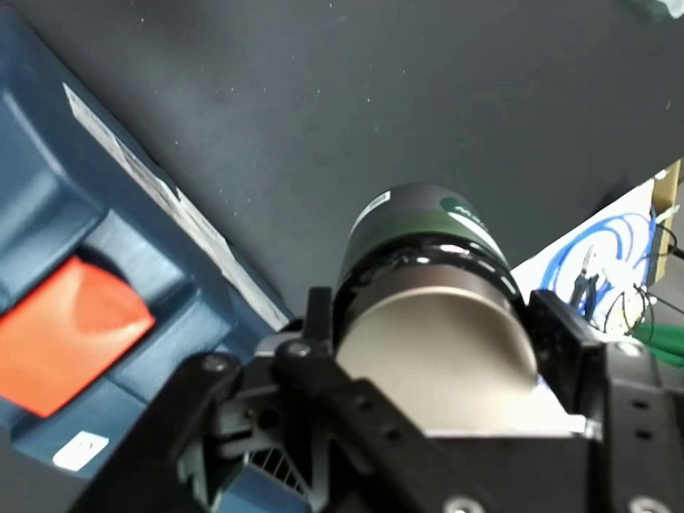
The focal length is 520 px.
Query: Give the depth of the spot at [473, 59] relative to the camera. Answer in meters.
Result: Estimated at 0.565 m.
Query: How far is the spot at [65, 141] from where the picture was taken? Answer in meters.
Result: Around 0.178 m.
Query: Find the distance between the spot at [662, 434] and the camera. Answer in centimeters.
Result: 8.8 cm or so.
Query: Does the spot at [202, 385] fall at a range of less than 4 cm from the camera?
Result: no
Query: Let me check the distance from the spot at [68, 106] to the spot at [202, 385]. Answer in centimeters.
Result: Close to 19.2 cm.
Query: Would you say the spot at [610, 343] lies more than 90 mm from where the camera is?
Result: yes
